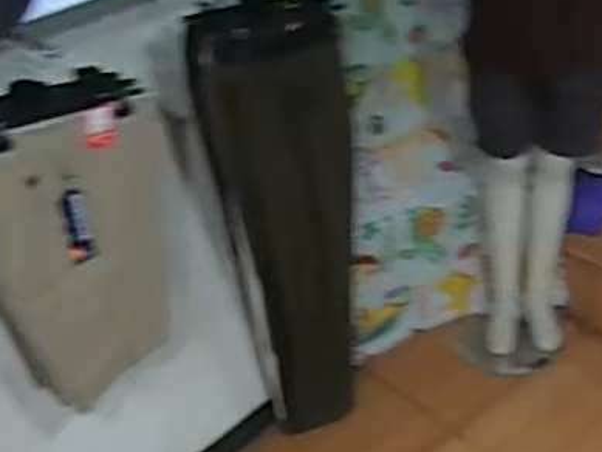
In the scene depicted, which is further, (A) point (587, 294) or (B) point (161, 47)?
(A) point (587, 294)

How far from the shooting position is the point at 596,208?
2421 mm

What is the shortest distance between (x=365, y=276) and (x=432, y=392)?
0.370m

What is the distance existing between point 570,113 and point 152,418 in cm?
118.7

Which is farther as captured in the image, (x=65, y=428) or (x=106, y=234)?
(x=65, y=428)

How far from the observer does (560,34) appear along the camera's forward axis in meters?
1.957

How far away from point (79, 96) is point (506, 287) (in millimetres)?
1305

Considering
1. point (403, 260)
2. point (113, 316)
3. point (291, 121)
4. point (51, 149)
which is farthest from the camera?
point (403, 260)

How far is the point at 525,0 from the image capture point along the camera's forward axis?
1.915 m

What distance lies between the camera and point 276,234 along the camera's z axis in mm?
1865

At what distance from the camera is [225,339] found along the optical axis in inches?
81.93

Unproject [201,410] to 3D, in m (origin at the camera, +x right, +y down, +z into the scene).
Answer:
(-0.229, 0.428, 2.066)

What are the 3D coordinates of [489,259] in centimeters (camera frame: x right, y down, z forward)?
(51.9, 9.2, 244.0)

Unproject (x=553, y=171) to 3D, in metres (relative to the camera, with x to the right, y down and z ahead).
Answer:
(0.630, -0.137, 2.217)

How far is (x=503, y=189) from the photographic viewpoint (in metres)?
2.259

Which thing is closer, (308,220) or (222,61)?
(222,61)

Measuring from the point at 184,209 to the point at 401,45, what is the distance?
832mm

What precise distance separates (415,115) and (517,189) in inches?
14.78

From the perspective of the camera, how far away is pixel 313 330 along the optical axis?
1977 millimetres

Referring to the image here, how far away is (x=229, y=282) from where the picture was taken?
2.040m

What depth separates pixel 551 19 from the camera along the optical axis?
192.9 cm

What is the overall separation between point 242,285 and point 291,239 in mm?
219

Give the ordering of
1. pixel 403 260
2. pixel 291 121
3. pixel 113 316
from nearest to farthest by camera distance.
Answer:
pixel 113 316, pixel 291 121, pixel 403 260
